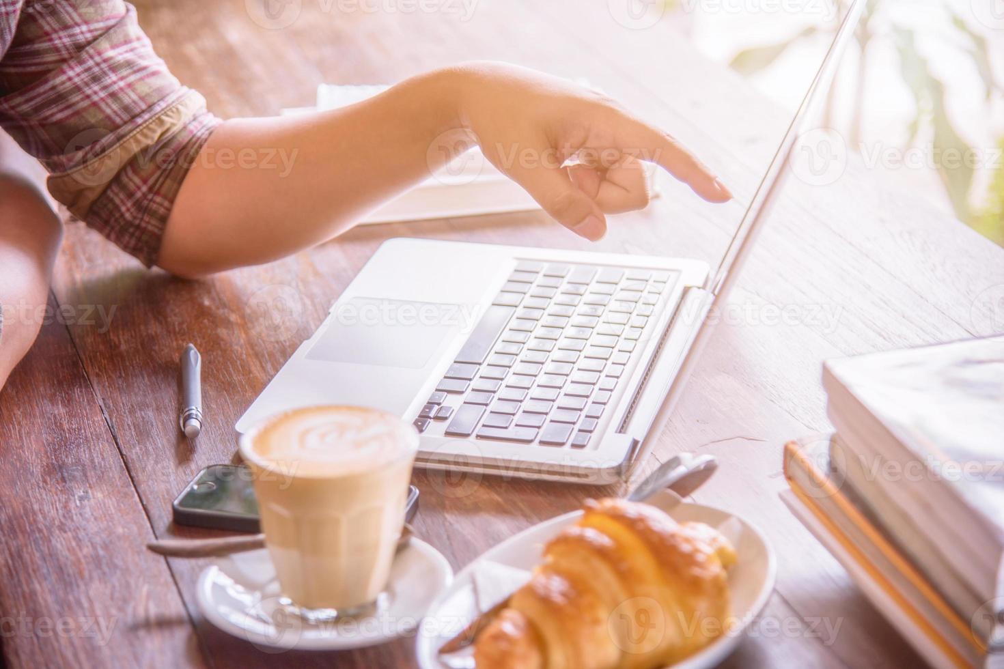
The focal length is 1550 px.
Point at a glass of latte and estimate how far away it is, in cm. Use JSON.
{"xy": [330, 502], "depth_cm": 73.7}
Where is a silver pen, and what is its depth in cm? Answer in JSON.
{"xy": [191, 392], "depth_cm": 97.8}
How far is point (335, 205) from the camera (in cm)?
112.6
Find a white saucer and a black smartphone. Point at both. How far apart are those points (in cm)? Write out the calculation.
White saucer: at (280, 629), depth ≈ 76.0 cm
Black smartphone: at (234, 500), depth ≈ 86.1 cm
Difference in the image plane ≈ 6.6 cm
Depth difference = 86.1 - 76.0 = 10.1 cm
Distance = √(difference in the image plane² + depth difference²) = √(6.6² + 10.1²) = 12.1 cm
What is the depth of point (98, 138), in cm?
113.1
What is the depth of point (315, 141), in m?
1.126
